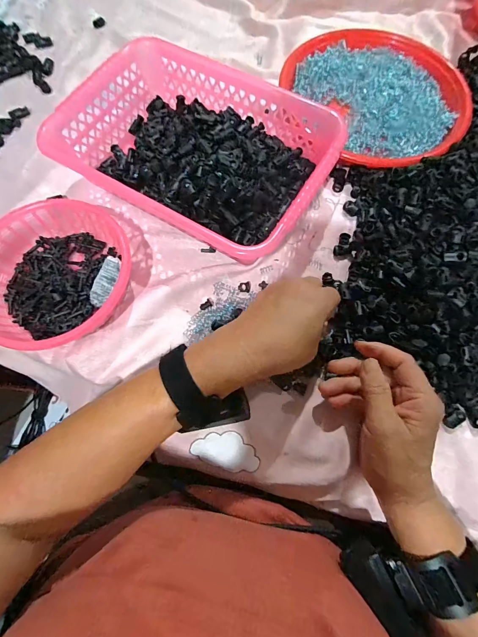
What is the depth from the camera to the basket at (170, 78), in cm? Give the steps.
Edge pixels: (82, 83), (310, 205)
Actual span across the view ≈ 31.7 cm
Span in pixels = sqrt((310 - 82)^2 + (205 - 83)^2) = 259 px
Focal length ≈ 310 px
Depth = focal length * actual span / span in pixels = 310 * 31.7 / 259 = 37.9 cm
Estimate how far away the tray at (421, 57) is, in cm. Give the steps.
Edge pixels: (278, 86), (468, 86)
Actual span across the view ≈ 26.6 cm
Span in pixels = 468 - 278 = 190 px
Depth = focal length * actual span / span in pixels = 310 * 26.6 / 190 = 43.4 cm
